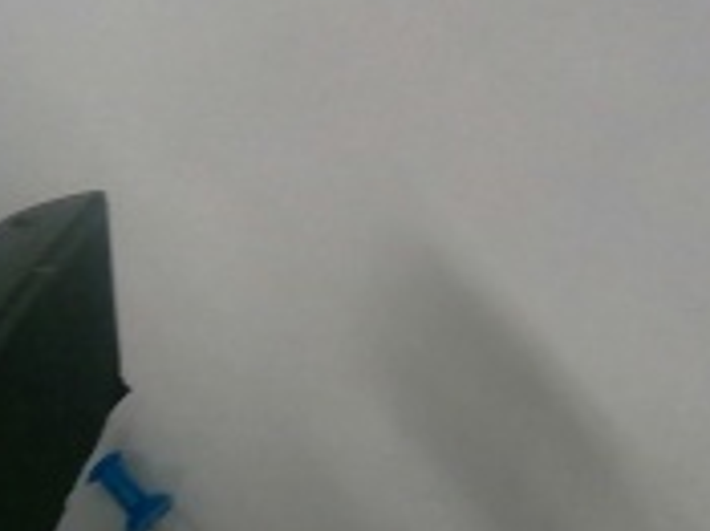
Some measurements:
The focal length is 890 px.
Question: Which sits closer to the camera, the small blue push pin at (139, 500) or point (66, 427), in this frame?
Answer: Point (66, 427).

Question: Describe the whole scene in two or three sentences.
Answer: A blue push pin is near the bottom left of a plain, pale grey surface. A dark, pointed shape, likely part of the gripper, comes in from the left edge. A soft, blurry shadow stretches across the lower right.

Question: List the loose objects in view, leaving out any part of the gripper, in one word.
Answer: Pin

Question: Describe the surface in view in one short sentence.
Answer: It is a plain, pale grey or off-white surface.

